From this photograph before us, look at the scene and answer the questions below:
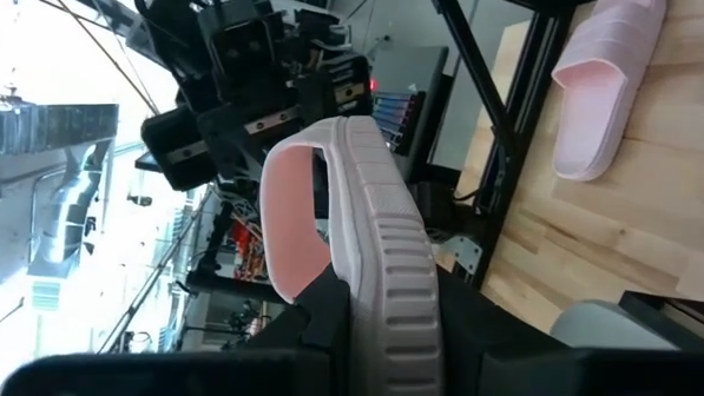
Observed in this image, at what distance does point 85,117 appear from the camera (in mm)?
3314

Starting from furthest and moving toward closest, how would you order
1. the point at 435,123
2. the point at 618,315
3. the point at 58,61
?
the point at 58,61
the point at 435,123
the point at 618,315

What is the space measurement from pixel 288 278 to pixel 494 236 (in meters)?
0.551

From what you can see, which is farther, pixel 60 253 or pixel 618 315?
pixel 60 253

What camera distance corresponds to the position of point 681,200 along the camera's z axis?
0.387 metres

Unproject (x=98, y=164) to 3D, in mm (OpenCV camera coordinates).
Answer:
(-2560, -339, 3790)

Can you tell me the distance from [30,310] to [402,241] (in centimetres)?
446.2

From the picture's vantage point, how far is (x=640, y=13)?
0.434 meters

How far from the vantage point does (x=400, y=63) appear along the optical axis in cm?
110.8

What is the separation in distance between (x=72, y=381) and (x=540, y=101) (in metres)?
0.681

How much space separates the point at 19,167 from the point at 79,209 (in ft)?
2.344

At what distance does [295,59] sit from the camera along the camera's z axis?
0.295 meters

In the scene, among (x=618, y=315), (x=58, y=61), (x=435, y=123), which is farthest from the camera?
(x=58, y=61)

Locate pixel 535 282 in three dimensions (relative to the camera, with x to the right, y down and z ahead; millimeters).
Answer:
(266, 122, 552)

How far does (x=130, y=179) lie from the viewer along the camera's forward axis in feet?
13.329

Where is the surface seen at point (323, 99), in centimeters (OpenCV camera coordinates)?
(-2.1, -7.2, 28.2)

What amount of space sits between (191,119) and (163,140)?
2.5cm

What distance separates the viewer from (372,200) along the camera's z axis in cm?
9.9

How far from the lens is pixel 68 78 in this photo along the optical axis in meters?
3.166

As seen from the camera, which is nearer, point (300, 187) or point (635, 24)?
point (300, 187)

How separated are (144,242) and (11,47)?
2167 millimetres

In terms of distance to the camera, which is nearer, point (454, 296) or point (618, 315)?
point (454, 296)

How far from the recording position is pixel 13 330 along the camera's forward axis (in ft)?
10.422
